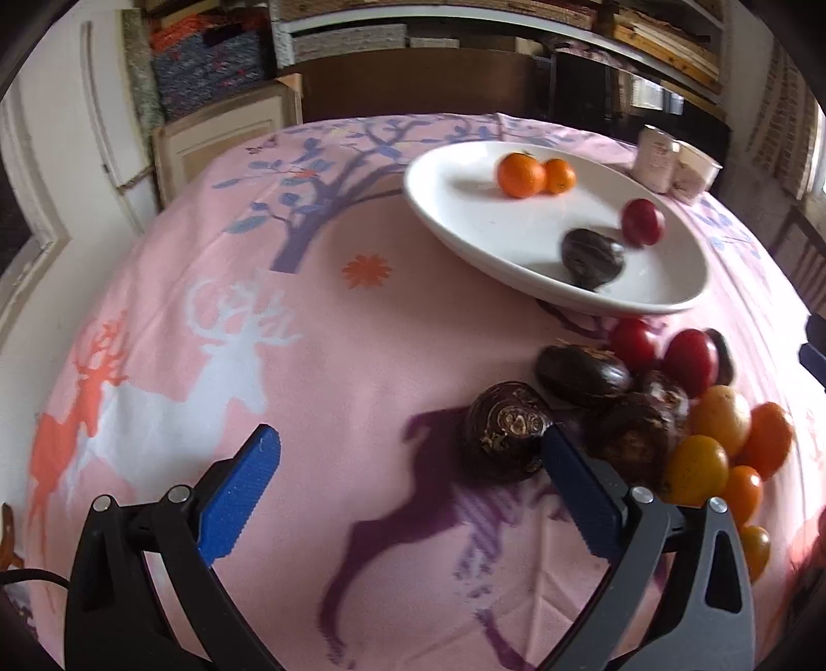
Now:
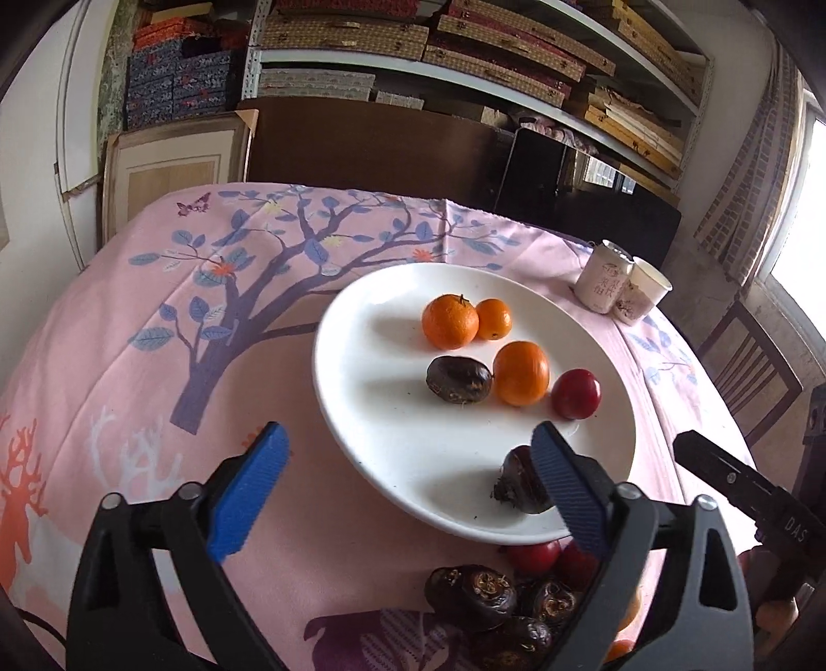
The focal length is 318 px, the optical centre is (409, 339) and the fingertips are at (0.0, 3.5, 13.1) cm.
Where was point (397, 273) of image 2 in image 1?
[467, 146]
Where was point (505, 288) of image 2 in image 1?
[565, 158]
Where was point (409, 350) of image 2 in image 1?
[487, 198]
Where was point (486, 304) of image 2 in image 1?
[550, 164]
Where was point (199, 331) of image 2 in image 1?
[292, 210]
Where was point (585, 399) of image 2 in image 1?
[649, 225]
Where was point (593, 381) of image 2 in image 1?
[654, 209]
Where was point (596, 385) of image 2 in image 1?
[657, 213]
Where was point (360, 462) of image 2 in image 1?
[467, 244]
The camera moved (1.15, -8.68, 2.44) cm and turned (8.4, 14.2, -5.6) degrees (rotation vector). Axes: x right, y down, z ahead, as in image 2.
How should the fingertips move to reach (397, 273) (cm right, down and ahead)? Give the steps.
Same point in image 1: (467, 146)
Lens distortion: too large to triangulate
Depth by eye ≈ 27.9 cm
Right of the camera = (x − centre x) × depth ÷ focal length = (397 − 409) × 27.9 ÷ 318 = -1.1 cm
Down from the camera = (y − centre y) × depth ÷ focal length = (273 − 339) × 27.9 ÷ 318 = -5.8 cm
Offset = (right, down, depth) − fingertips = (-1.1, -5.8, 27.9) − (0.0, 3.5, 13.1) = (-1.1, -9.3, 14.8) cm
Is that point where the fingertips would close? no
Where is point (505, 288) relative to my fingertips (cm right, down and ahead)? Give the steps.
Same point in image 1: (565, 158)
Lens distortion: too large to triangulate
Depth by eye ≈ 31.2 cm
Right of the camera ≈ 9.9 cm
Down from the camera ≈ -5.3 cm
Offset = (right, down, depth) − fingertips = (9.9, -5.3, 31.2) − (0.0, 3.5, 13.1) = (9.9, -8.8, 18.1) cm
Is that point where the fingertips would close? no
